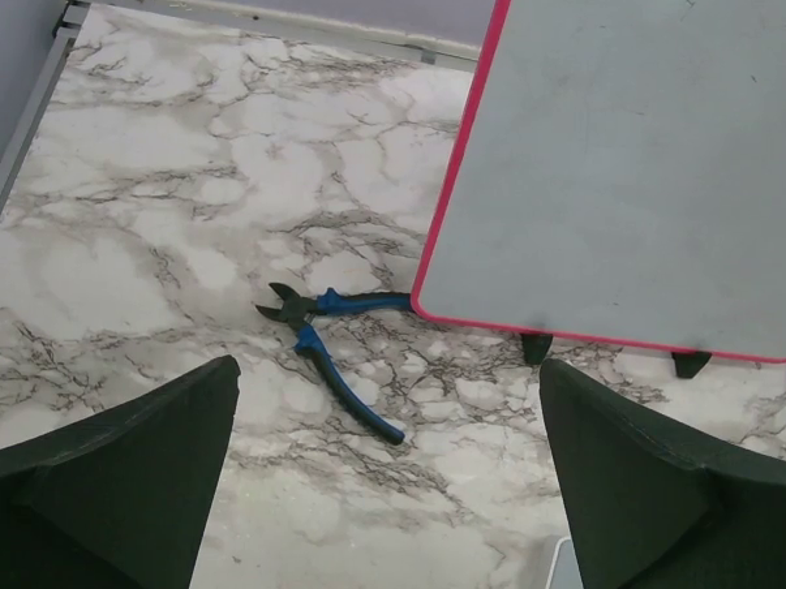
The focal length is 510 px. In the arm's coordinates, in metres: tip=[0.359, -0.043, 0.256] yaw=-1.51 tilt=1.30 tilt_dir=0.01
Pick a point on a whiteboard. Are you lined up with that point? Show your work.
Whiteboard: at (634, 192)
Going straight down, the gripper lands at: (339, 468)
Error right in the image ≈ 0.156 m
Error up in the image ≈ 0.142 m
Image right, in the arm's axes = (cos(yaw), sin(yaw)) = (cos(-1.51), sin(-1.51)) = (0.061, -0.998)
Image up, in the arm's axes = (-sin(yaw), cos(yaw)) = (0.998, 0.061)
Move = error right × image right + error up × image up = 0.156 × (0.061, -0.998) + 0.142 × (0.998, 0.061) = (0.151, -0.147) m
Target = tip + move = (0.359, -0.043) + (0.151, -0.147) = (0.510, -0.190) m
Length of the move = √(0.151² + (-0.147)²) = 0.211 m
Lined up (within 0.02 m)? 0.211 ≥ 0.02, so no
